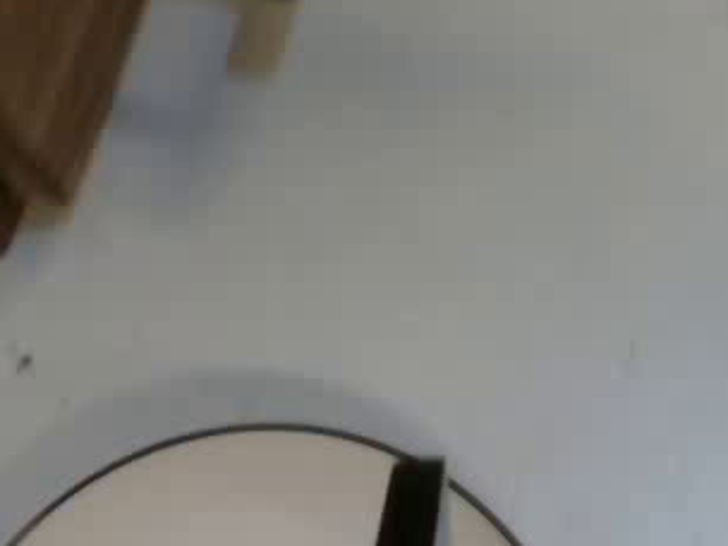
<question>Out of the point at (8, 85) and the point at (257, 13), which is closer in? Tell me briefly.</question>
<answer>Looks like the point at (8, 85).</answer>
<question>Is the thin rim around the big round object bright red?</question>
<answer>No, the thin rim around the round object is dark, close to black or grey.</answer>
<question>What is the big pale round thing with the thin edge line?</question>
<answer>It looks like a plate.</answer>
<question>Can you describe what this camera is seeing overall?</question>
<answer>It's a blurry view of a pale, whitish surface with a few small dark marks on it. Part of a round, plate-like object shows at the bottom, with a black bar-shaped piece over its edge. A brown wooden item sits in the top left corner.</answer>
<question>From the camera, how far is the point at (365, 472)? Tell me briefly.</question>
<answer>Roughly 17.1 in from the viewpoint.</answer>
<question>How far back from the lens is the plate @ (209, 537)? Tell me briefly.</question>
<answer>About 17.1 in.</answer>
